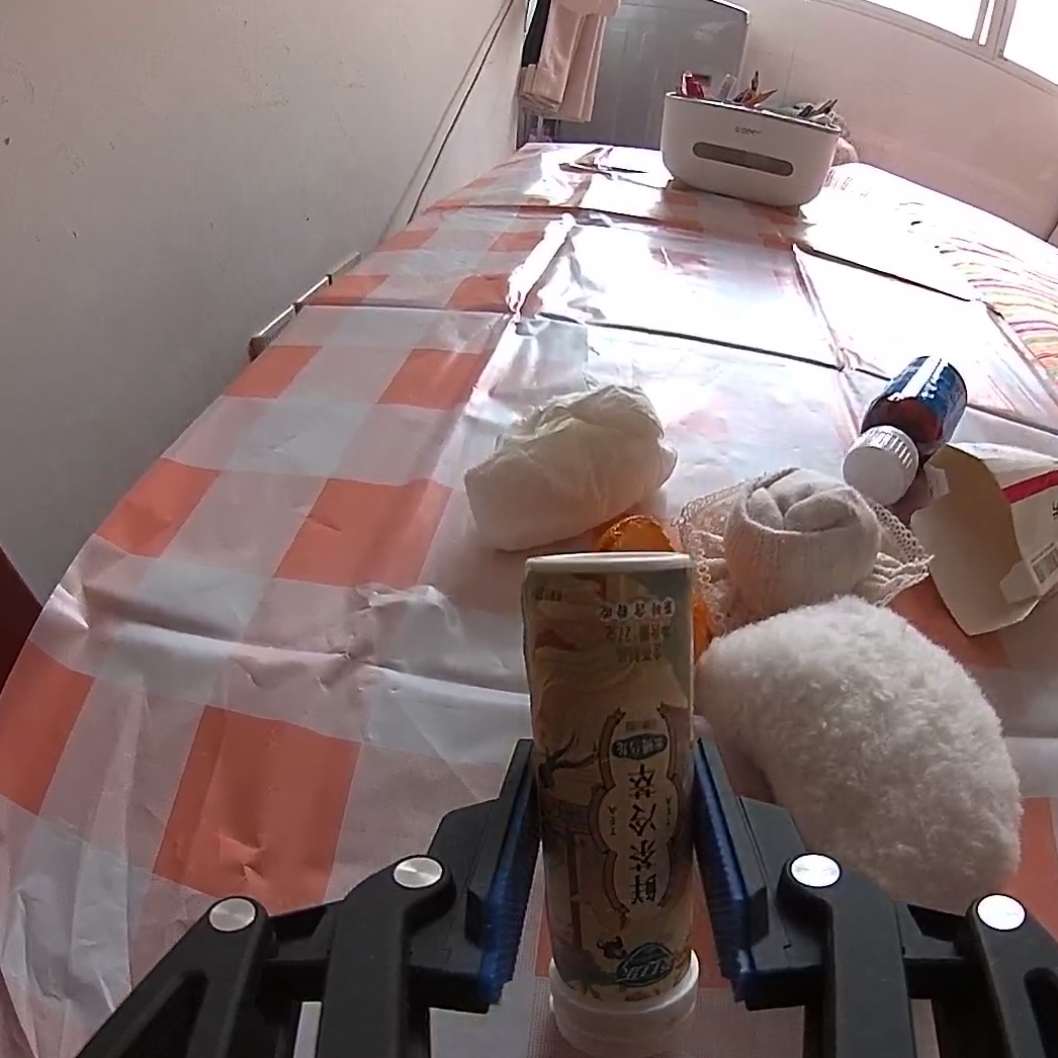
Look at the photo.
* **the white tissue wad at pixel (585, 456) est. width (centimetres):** 5
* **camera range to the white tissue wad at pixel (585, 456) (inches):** 8
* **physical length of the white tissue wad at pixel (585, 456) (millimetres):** 74
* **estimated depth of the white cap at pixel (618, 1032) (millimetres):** 106
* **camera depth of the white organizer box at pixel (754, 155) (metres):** 0.54
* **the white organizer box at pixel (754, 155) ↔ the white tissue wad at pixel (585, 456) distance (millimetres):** 570
